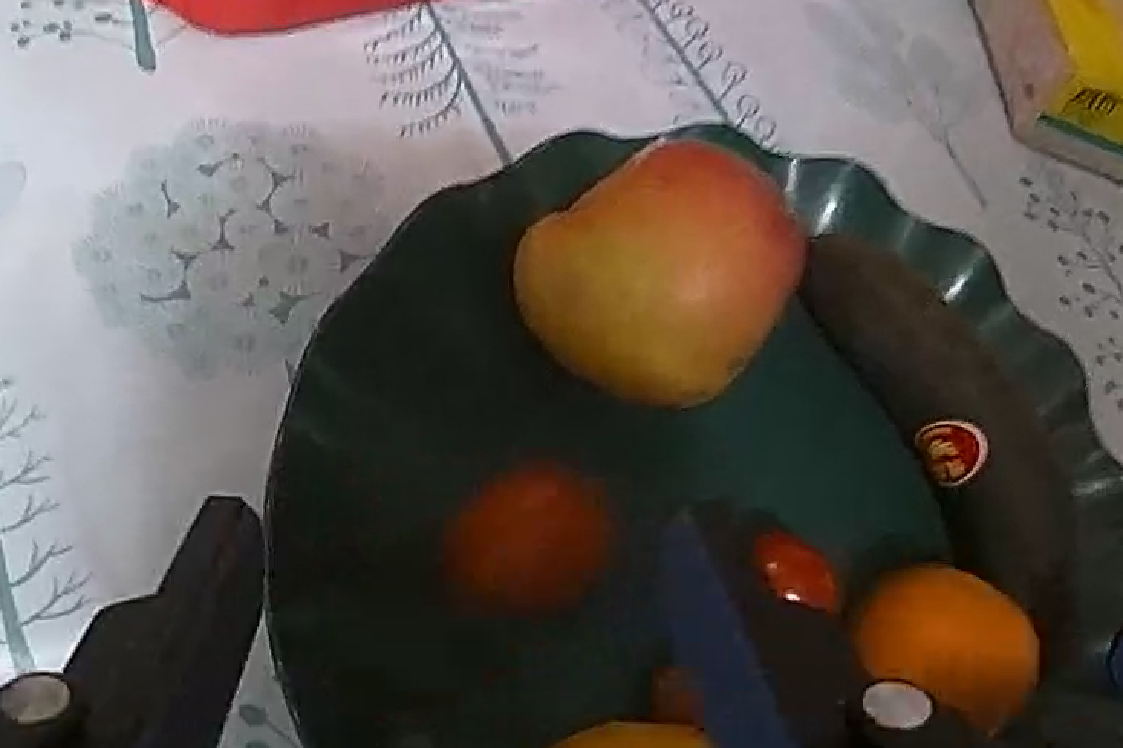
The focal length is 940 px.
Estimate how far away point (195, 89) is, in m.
0.288
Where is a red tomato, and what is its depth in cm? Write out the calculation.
Location: (531, 542)
Edges: (444, 536), (611, 536)
Span in pixels = 611 - 444 = 167 px
Actual span ≈ 3.8 cm
Depth = focal length * actual span / span in pixels = 940 * 3.8 / 167 = 21.4 cm
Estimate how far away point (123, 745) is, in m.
0.074
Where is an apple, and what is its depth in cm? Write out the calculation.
Location: (667, 273)
Edges: (554, 358), (781, 202)
Span in pixels = sqrt((781 - 554)^2 + (358 - 202)^2) = 275 px
Actual span ≈ 6.4 cm
Depth = focal length * actual span / span in pixels = 940 * 6.4 / 275 = 21.9 cm
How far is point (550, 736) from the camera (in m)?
0.194
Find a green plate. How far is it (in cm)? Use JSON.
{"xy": [421, 707], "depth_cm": 18.5}
